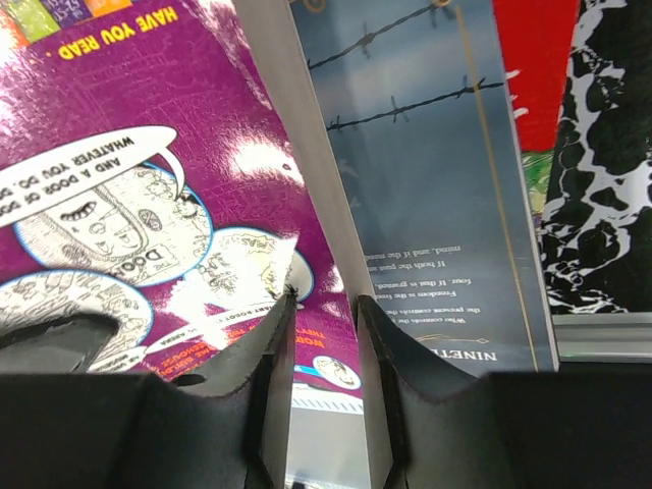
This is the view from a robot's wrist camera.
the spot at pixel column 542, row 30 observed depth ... 10.1 centimetres.
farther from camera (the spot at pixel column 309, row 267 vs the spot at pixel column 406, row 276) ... The spot at pixel column 406, row 276.
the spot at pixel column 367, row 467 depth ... 60.3 centimetres.
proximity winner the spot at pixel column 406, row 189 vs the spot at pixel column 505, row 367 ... The spot at pixel column 406, row 189.
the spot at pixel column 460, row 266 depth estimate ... 14.0 centimetres.
